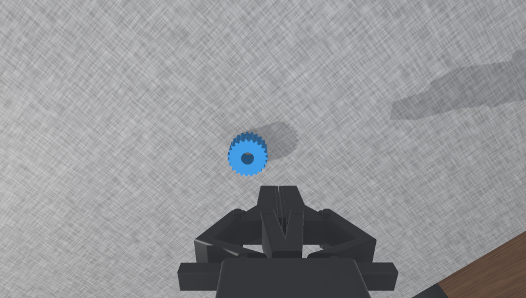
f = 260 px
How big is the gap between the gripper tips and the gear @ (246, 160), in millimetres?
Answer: 70 millimetres
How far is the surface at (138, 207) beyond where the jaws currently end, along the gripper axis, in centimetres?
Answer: 7.7 centimetres
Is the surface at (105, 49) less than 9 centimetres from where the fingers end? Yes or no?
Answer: no
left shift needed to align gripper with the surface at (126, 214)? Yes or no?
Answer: yes
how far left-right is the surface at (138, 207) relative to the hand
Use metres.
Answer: 0.130 metres left
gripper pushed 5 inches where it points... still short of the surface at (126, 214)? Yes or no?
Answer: no
